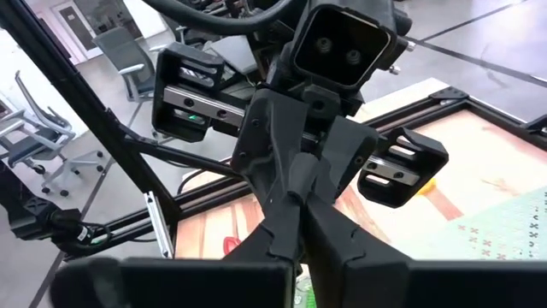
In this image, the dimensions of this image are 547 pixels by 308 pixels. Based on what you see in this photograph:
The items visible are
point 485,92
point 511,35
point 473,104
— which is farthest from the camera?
point 511,35

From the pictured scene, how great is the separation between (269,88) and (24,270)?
9.384 feet

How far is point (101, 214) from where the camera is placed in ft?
7.826

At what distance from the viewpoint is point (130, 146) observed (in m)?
0.536

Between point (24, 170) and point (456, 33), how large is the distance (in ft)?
17.076

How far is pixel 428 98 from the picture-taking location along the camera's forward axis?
687 mm

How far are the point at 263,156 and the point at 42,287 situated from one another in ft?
8.251

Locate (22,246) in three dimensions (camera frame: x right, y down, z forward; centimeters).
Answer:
(-213.4, 78.1, 235.6)

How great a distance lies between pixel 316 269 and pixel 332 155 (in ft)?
0.250

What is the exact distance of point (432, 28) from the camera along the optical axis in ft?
10.383

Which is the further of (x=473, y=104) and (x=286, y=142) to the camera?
(x=473, y=104)

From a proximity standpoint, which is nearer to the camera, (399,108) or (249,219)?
(249,219)

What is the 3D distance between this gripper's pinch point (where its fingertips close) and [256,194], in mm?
49

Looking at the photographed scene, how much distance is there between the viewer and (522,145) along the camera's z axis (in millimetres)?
514

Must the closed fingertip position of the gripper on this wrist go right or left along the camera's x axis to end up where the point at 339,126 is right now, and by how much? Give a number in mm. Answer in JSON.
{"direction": "right", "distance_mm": 26}

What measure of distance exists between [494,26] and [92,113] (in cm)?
360.2

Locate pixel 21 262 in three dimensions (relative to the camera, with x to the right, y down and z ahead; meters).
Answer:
(-1.998, 0.850, 2.199)

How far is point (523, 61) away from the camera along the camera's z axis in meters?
2.182

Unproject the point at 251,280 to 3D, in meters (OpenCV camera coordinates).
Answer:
(-0.003, 0.016, 0.035)

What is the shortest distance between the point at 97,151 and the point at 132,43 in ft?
4.382

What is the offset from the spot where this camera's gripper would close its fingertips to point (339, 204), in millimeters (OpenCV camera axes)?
(119, 77, 436)

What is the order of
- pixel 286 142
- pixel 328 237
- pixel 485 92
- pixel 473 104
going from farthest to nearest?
pixel 485 92, pixel 473 104, pixel 286 142, pixel 328 237

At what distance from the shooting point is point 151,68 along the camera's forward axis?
3081 millimetres

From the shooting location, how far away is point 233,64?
3.286 feet

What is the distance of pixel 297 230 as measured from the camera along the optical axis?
0.075 metres

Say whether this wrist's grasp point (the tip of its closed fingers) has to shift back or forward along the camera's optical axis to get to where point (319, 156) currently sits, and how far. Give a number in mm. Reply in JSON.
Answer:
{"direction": "forward", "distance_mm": 40}

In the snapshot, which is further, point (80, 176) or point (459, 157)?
point (80, 176)
